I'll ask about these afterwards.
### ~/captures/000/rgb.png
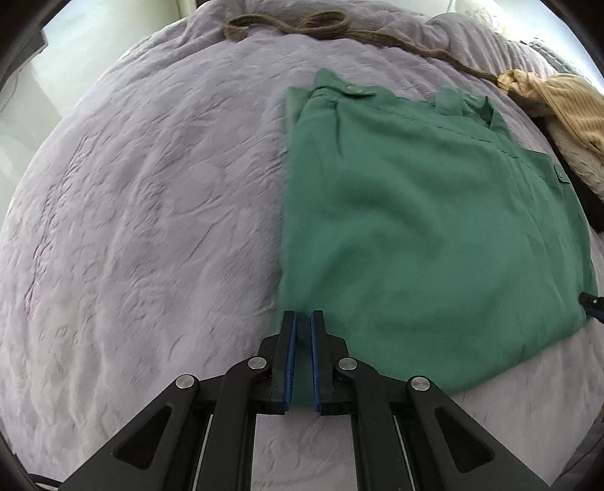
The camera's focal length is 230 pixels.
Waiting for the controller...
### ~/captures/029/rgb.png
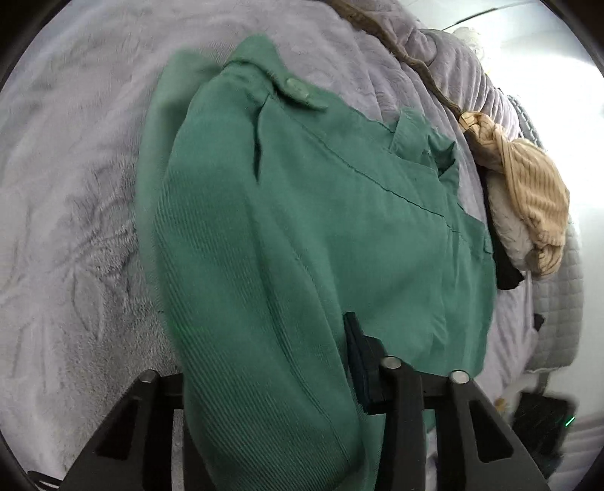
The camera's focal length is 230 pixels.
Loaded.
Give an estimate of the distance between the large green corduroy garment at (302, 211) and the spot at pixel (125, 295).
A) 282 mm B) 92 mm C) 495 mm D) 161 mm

B) 92 mm

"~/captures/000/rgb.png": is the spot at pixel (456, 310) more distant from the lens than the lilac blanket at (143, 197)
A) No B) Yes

A) No

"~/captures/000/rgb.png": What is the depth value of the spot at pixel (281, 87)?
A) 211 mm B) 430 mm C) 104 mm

A) 211 mm

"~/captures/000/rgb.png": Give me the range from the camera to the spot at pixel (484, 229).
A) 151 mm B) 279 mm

A) 151 mm

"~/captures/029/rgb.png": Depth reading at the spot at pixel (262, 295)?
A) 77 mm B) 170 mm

A) 77 mm

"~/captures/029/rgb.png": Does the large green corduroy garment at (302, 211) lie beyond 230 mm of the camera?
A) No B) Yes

A) No

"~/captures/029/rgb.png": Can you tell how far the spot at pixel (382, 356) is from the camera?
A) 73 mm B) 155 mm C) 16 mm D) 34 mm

A) 73 mm

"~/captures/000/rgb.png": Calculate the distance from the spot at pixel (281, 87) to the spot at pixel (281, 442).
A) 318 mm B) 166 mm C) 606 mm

A) 318 mm

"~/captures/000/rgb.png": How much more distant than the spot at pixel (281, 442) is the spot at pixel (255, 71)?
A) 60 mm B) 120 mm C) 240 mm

B) 120 mm

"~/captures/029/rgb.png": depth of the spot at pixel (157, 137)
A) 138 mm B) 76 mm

B) 76 mm

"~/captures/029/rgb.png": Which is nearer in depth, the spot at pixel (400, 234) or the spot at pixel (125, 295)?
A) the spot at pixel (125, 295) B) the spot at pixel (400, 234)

A) the spot at pixel (125, 295)

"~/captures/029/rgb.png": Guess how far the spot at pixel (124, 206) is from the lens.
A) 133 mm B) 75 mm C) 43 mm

B) 75 mm

